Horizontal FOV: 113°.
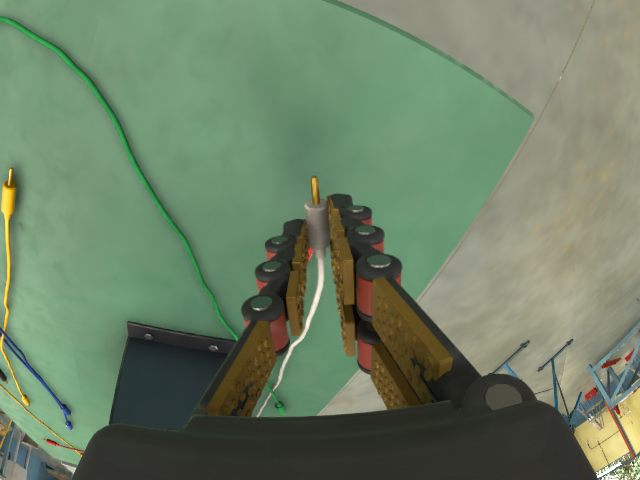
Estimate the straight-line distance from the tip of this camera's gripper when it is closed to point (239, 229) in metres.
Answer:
0.096

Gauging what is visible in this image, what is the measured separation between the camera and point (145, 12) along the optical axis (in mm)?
137

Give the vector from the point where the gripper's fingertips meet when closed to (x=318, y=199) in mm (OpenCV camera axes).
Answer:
(0, -25, 0)

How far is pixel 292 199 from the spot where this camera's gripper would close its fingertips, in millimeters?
75

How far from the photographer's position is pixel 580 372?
13.258 ft

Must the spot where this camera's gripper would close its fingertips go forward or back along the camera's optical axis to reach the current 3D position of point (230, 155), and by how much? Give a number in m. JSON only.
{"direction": "forward", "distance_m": 0.036}

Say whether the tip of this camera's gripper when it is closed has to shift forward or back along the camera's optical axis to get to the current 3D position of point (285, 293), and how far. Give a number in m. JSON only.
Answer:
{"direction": "back", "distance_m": 0.045}

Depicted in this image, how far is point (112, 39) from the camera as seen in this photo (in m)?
0.142

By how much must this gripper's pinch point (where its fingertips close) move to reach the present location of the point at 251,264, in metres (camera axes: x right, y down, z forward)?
(-0.056, 0.017, 0.097)

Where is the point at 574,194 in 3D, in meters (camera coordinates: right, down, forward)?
(1.445, -0.258, 1.443)

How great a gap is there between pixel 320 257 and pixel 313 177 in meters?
0.051

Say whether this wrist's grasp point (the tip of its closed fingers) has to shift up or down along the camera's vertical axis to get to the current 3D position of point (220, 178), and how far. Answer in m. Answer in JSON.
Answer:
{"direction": "up", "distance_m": 0.046}

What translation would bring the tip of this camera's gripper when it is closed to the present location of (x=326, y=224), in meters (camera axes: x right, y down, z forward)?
(0.004, -0.012, 0.006)

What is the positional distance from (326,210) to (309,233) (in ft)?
0.058

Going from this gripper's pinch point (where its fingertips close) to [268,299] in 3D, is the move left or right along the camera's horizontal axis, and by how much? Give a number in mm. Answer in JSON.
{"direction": "left", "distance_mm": 17}

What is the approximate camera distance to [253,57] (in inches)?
6.64

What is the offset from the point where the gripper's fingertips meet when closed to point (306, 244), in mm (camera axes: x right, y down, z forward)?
(-7, -1, 5)

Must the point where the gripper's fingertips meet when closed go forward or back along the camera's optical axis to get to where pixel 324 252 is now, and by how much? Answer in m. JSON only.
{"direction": "forward", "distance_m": 0.021}

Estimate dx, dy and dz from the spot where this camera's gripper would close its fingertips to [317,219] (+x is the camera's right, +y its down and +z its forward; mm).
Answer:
(-1, -14, 2)
